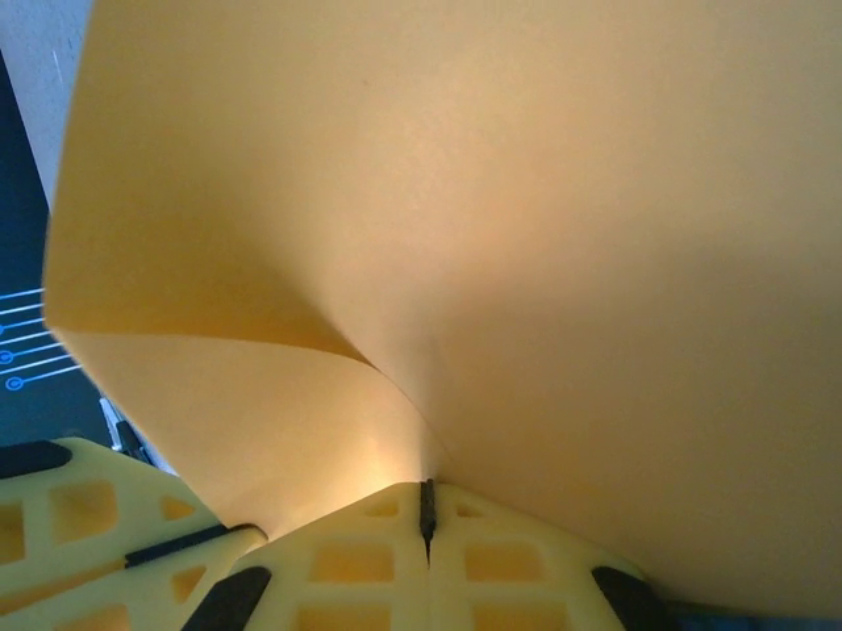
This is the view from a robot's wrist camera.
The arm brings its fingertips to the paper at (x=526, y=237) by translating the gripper 11 mm to the right, 54 mm up and 9 mm back.
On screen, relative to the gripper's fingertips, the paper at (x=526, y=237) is higher.
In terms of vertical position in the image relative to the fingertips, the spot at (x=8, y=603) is further down.
